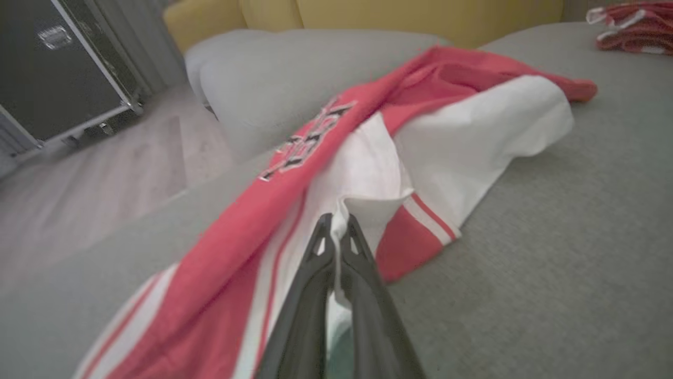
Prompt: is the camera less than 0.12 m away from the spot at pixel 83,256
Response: no

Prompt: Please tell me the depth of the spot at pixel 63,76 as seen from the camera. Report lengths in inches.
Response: Roughly 64.4 in from the viewpoint.

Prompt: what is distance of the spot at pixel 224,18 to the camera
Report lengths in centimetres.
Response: Its depth is about 209.5 cm.

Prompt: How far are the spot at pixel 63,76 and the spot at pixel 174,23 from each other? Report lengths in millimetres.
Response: approx 879 mm

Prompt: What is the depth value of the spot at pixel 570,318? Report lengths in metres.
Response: 0.109 m, roughly.

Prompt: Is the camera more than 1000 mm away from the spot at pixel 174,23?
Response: yes

